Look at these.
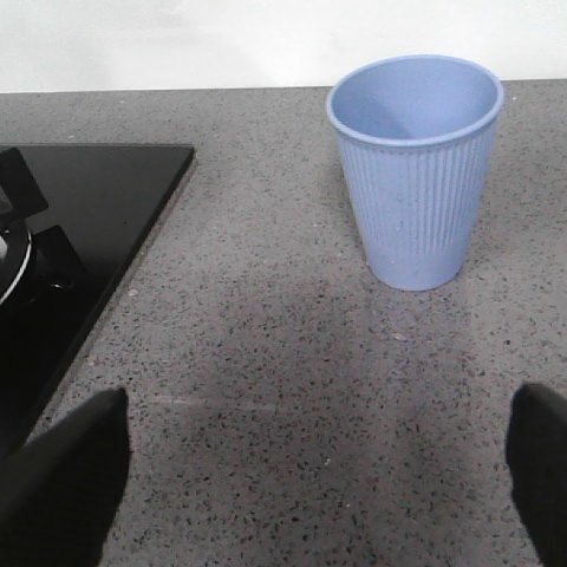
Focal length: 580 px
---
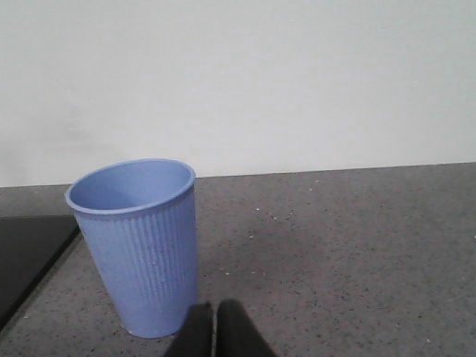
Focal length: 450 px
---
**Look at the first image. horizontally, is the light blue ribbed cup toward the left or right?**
right

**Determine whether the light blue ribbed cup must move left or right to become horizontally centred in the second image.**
right

